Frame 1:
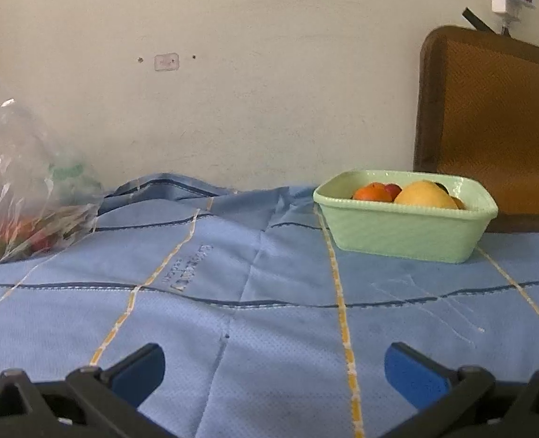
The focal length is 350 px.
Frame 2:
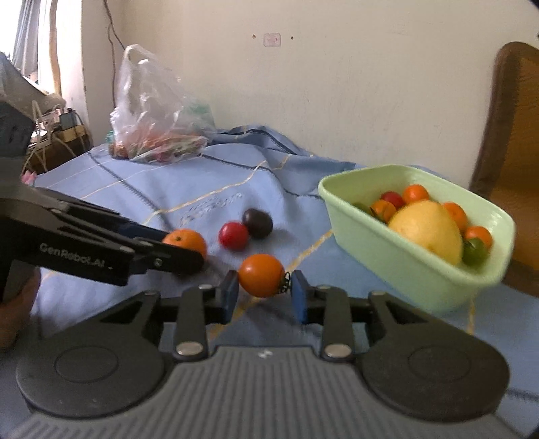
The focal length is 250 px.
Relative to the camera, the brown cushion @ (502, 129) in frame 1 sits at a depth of 43.7 centimetres.
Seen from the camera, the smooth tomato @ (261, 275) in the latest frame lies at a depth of 13.4 centimetres.
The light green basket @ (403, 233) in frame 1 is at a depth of 28.6 centimetres.
